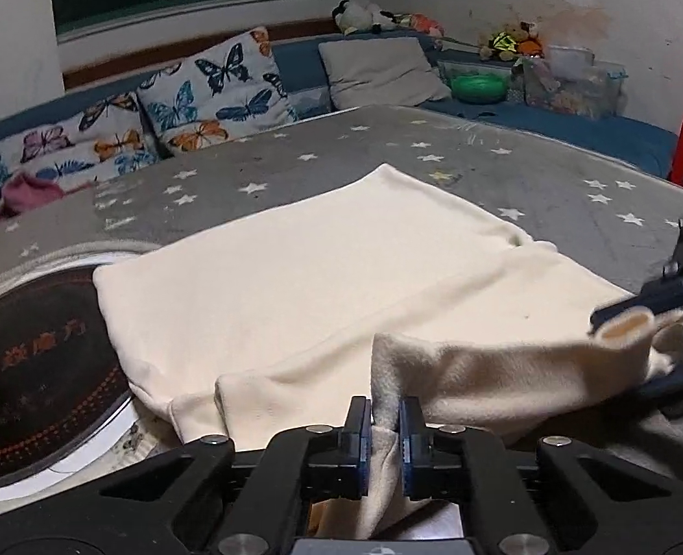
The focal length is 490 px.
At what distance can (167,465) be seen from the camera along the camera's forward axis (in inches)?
3.57

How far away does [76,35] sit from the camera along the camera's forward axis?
1959 mm

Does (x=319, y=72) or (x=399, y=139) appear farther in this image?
(x=319, y=72)

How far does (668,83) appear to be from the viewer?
65.01 inches

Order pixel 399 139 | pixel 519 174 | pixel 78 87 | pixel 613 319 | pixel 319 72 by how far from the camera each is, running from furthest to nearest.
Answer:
pixel 319 72, pixel 78 87, pixel 399 139, pixel 519 174, pixel 613 319

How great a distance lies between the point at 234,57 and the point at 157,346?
6.183 feet

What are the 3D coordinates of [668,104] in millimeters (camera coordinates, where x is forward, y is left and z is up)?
(1694, -1442, 795)

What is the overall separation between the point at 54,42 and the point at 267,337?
6.598ft

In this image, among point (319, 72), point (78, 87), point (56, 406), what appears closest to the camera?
point (56, 406)

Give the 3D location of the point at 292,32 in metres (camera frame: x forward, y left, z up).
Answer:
(2.442, 0.298, 1.363)

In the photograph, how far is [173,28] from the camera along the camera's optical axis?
2.243 m

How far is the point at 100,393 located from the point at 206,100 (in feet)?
5.913

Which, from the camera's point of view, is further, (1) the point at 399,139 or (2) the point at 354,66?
(2) the point at 354,66

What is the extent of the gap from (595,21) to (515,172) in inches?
79.38

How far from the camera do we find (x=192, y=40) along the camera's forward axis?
2.230m

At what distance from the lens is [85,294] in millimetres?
347

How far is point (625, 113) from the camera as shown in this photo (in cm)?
189.7

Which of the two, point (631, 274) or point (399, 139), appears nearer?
point (631, 274)

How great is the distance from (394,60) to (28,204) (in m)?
1.809

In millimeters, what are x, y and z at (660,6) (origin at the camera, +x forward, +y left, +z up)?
(1516, -1359, 1216)

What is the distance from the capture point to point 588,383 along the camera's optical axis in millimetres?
174

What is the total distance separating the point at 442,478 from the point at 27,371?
291 millimetres

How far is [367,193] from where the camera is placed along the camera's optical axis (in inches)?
16.62
